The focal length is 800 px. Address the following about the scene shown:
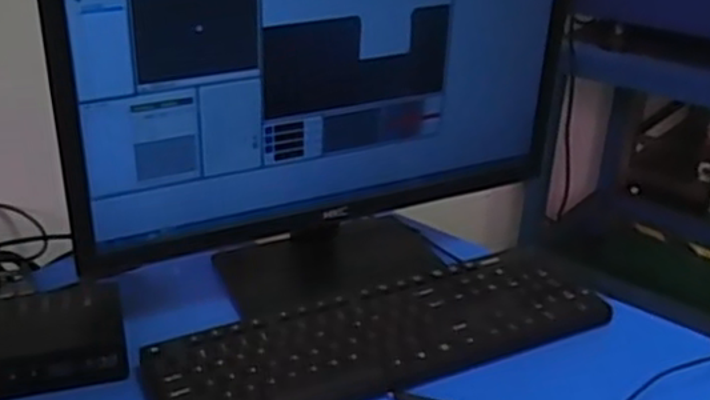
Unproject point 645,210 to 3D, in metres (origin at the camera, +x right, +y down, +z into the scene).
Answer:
(0.705, 0.023, 2.003)

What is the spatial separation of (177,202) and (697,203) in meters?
1.685

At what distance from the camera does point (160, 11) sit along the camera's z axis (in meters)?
0.627

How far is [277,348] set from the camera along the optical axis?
698mm

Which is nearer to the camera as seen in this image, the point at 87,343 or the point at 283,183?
the point at 87,343

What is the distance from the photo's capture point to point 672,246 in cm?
199.1

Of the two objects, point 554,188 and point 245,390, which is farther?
point 554,188

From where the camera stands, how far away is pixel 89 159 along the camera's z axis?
65.6cm

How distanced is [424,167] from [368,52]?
148 millimetres

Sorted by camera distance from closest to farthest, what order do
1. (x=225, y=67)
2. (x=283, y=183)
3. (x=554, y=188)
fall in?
(x=225, y=67) < (x=283, y=183) < (x=554, y=188)

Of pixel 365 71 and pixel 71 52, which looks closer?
pixel 71 52

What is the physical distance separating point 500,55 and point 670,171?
1.494 metres

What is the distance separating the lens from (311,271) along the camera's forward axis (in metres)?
0.847

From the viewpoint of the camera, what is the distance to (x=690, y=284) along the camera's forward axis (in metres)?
1.982

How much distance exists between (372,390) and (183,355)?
163 millimetres

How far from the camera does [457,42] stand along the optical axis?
30.09 inches

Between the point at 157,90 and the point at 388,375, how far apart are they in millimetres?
309

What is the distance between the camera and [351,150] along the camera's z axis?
773 mm

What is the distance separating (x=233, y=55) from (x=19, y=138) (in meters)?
0.365

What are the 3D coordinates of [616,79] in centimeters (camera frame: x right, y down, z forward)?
(47.5, -22.1, 148.5)

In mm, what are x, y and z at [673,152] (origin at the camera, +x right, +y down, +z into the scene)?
(811, -123, 2096)

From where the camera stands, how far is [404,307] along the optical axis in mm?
743

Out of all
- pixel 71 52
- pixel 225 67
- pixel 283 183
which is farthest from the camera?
pixel 283 183
